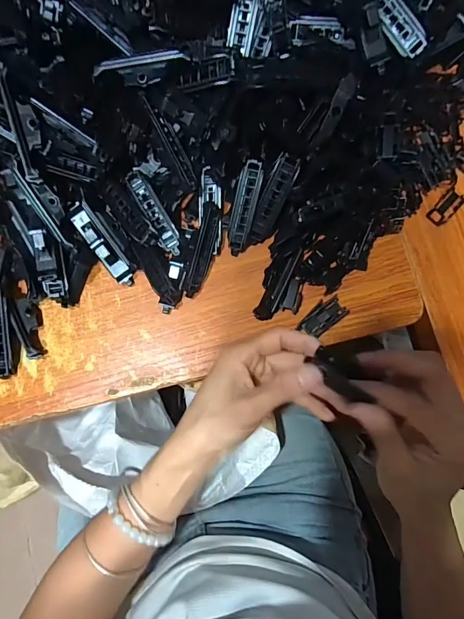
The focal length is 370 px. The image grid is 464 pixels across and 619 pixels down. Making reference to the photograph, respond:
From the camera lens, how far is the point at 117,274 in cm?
33.8

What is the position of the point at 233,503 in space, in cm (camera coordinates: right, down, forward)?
(0.2, 20.9, 38.7)

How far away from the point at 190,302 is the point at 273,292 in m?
0.076

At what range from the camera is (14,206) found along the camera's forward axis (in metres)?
0.318

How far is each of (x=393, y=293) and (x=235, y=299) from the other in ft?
0.470

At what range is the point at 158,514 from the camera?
0.881 feet

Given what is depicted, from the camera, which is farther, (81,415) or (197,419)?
(81,415)

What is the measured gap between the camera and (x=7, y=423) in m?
0.322

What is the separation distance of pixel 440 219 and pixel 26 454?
508 mm

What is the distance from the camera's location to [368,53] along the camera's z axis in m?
0.314

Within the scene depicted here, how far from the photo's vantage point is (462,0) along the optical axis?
376 mm

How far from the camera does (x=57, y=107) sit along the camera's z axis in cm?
31.7

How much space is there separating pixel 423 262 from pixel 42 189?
1.110 ft

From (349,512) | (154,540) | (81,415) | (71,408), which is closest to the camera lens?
(154,540)

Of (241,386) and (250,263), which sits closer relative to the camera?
(241,386)

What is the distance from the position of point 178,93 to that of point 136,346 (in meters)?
0.210

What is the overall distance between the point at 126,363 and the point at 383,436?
21.7 cm

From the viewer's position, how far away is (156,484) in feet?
0.865

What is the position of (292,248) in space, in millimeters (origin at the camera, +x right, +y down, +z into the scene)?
(52, -52, 331)

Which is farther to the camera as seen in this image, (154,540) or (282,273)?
(282,273)

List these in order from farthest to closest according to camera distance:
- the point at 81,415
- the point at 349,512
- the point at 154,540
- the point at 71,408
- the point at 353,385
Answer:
the point at 81,415, the point at 349,512, the point at 71,408, the point at 154,540, the point at 353,385

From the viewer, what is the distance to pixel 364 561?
382 mm

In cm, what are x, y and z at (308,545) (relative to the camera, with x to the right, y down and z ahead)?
(7.8, 24.3, 36.9)
